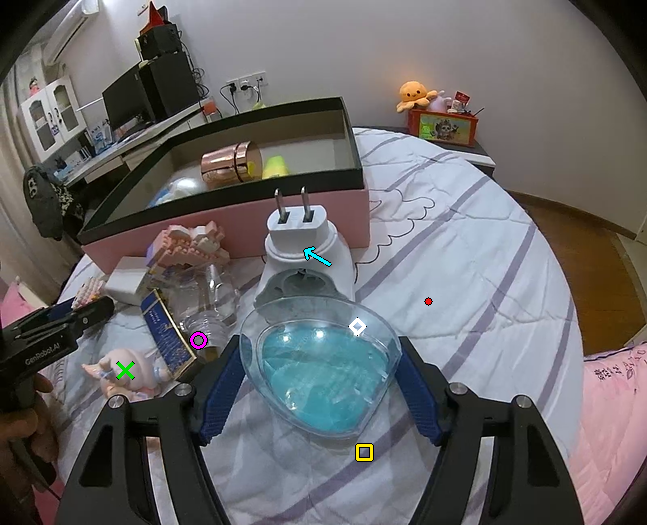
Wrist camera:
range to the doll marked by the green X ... 9.8 centimetres
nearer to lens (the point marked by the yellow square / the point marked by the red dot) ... The point marked by the yellow square
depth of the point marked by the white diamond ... 12.1 centimetres
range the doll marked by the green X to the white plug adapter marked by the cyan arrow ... 11.7 centimetres
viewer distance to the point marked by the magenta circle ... 12.6 centimetres
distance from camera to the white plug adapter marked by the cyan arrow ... 11.5 centimetres
